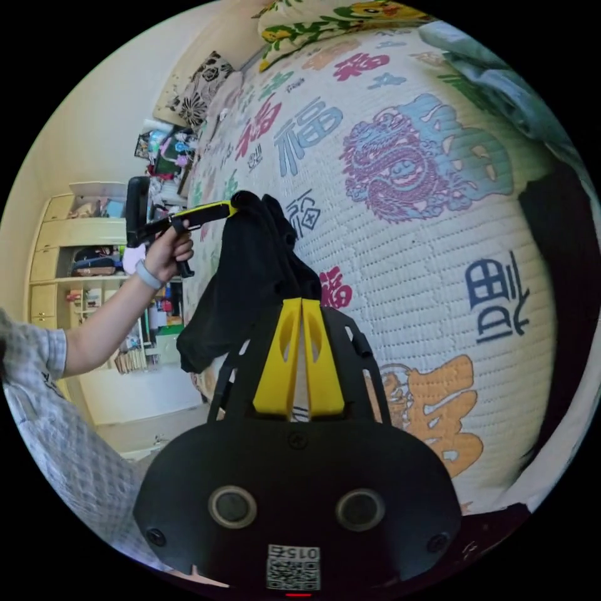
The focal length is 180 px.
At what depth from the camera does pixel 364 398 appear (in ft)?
0.199

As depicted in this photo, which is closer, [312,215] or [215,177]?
[312,215]

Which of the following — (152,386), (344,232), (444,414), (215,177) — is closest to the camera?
(444,414)

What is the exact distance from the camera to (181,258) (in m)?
0.267

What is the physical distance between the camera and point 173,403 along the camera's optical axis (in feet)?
6.293

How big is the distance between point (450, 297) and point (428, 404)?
91mm

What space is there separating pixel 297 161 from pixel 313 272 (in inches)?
6.61

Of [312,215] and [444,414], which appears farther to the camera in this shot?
[312,215]

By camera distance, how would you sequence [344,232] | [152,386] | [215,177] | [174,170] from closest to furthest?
1. [344,232]
2. [215,177]
3. [174,170]
4. [152,386]

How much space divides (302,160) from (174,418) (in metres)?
2.872

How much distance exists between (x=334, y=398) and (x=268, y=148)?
1.260 feet

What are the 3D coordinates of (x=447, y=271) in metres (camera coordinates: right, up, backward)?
(0.110, 0.025, -0.105)

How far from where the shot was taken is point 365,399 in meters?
0.060

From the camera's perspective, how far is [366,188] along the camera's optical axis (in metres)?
0.142

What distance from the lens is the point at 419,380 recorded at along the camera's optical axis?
0.394 feet

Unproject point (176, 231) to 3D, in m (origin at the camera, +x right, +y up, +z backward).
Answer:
(-0.208, 0.121, -0.231)

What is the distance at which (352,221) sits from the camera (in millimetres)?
158

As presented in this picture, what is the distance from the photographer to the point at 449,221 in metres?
0.099

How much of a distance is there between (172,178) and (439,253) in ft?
6.947

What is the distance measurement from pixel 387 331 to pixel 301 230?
150 mm

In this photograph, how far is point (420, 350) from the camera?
0.396ft

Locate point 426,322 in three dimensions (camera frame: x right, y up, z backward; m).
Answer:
(0.097, -0.014, -0.118)

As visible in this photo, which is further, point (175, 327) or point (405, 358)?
point (175, 327)
